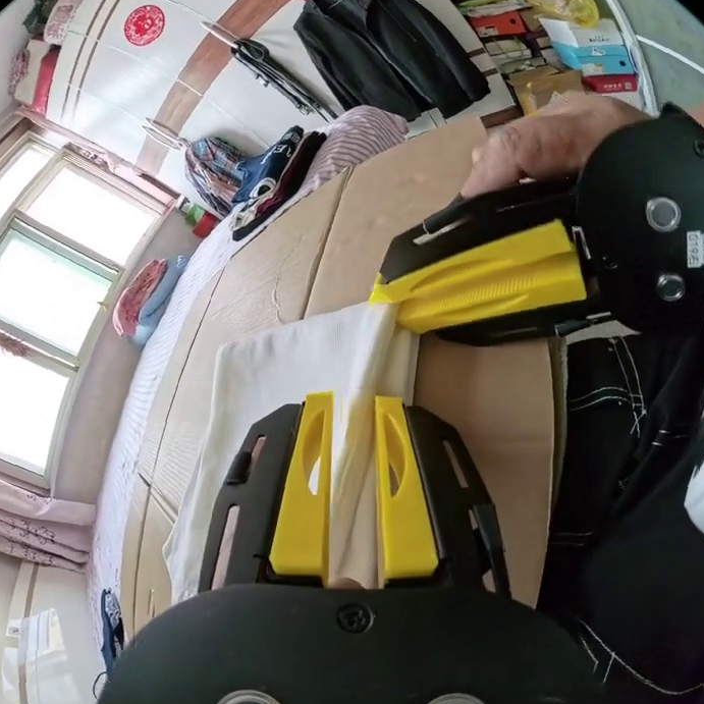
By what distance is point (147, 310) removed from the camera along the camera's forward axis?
210.9cm

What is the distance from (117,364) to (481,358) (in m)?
3.242

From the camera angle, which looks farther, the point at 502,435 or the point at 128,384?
the point at 128,384

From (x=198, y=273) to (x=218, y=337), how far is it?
49.91 inches

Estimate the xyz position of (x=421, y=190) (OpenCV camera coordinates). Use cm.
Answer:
(10.8, -25.7, 41.4)

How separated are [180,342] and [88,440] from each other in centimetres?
227.7

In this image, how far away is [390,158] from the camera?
1.777 ft

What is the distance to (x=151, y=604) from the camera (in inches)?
16.76

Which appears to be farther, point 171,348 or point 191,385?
point 171,348

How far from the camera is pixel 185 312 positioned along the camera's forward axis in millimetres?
1428

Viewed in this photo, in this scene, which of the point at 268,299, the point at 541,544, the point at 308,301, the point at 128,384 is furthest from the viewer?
the point at 128,384

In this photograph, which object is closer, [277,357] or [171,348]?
[277,357]

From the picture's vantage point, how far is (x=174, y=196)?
2964mm

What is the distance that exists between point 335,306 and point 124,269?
3500mm

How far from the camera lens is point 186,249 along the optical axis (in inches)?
120.82

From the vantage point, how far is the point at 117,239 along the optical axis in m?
2.762

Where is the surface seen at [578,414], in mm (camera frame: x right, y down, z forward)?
(175, 41, 178)

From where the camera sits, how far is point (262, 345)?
0.400 metres

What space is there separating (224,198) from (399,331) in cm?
289.1

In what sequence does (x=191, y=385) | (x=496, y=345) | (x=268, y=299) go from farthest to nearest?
(x=191, y=385) > (x=268, y=299) > (x=496, y=345)

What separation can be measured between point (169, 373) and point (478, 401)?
1090 millimetres

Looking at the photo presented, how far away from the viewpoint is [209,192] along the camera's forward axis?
239.5 centimetres

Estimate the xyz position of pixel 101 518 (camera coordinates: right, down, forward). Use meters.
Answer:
(-2.042, 1.246, 1.509)
